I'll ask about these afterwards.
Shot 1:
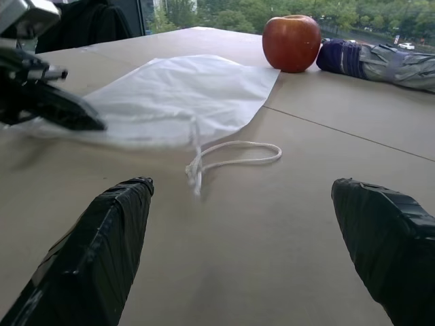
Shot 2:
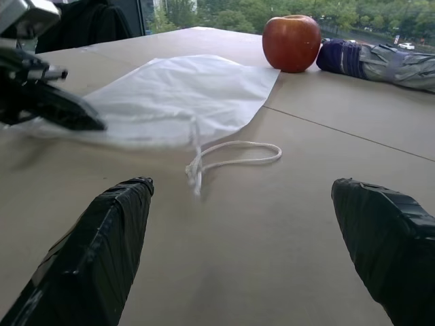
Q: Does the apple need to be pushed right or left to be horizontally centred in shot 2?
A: Left
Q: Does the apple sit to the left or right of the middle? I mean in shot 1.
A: Right
